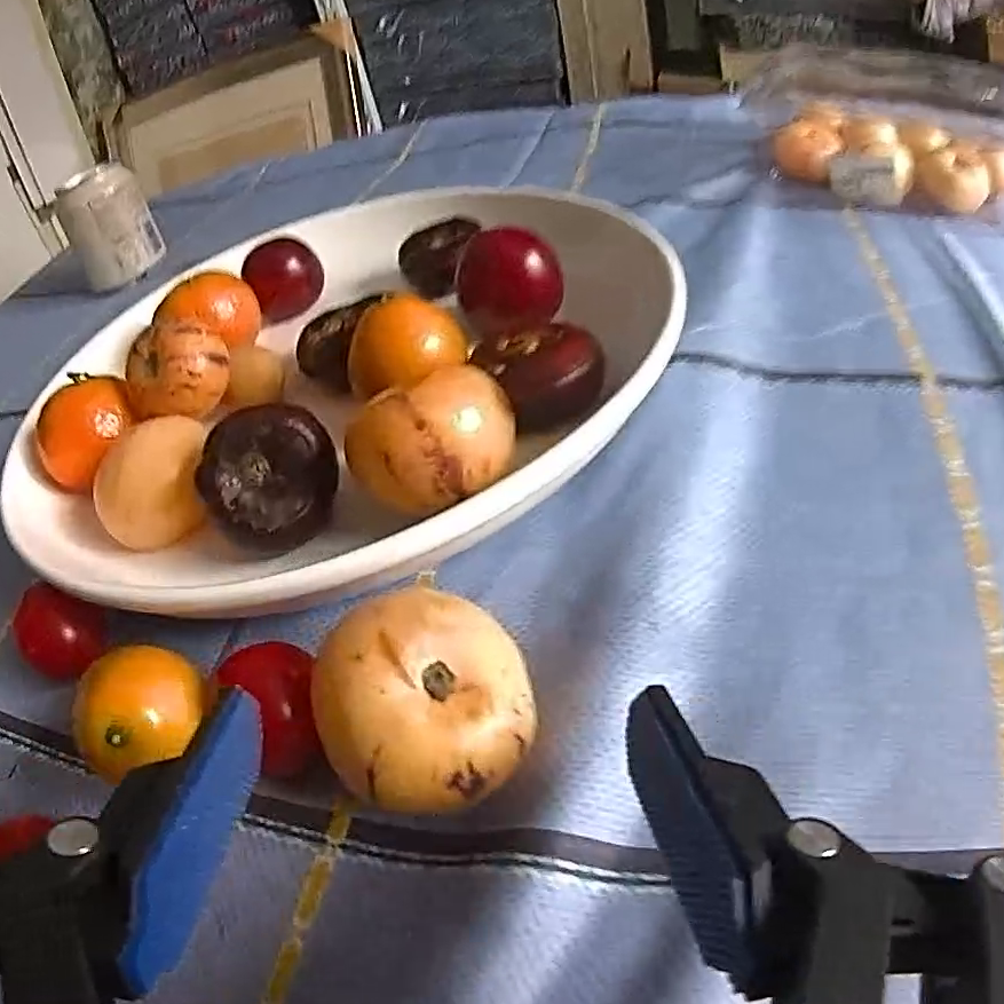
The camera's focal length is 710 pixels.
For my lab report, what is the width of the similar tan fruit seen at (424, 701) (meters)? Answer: ~0.043 m.
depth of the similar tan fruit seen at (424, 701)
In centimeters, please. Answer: ~12.9 cm.
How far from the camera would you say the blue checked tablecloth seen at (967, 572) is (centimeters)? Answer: ~14.7 cm.
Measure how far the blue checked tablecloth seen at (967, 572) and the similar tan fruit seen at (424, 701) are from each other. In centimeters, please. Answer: ~14.5 cm.
